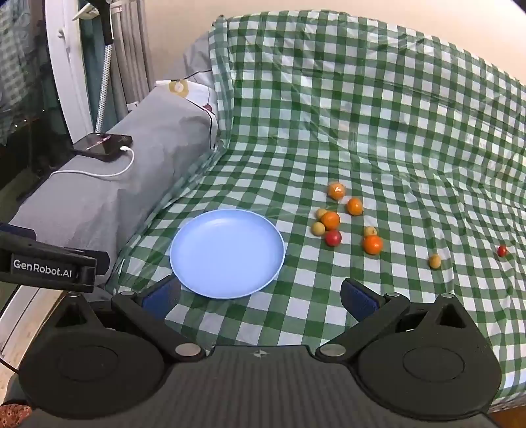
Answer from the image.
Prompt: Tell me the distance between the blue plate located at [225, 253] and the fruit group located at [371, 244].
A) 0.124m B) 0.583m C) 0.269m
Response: C) 0.269m

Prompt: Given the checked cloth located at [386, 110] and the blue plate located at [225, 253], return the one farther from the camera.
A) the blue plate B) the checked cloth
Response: B) the checked cloth

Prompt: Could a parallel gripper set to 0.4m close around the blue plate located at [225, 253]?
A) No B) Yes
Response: B) Yes

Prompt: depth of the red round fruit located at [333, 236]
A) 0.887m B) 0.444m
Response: B) 0.444m

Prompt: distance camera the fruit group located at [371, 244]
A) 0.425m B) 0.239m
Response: A) 0.425m

